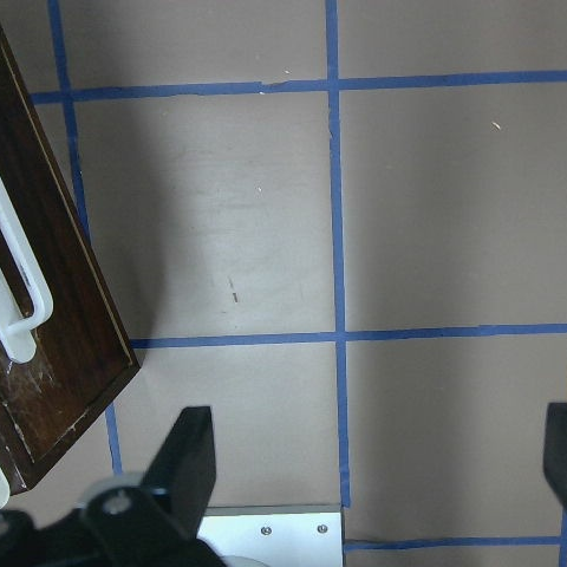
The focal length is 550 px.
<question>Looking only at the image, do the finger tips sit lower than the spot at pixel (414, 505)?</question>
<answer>No.</answer>
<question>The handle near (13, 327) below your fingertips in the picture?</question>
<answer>No.</answer>
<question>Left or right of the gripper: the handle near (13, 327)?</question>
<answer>Left.</answer>
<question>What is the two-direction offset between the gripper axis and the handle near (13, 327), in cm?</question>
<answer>Left 22.6 cm, then down 3.2 cm.</answer>
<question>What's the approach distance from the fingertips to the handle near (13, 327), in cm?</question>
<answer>19.0 cm.</answer>
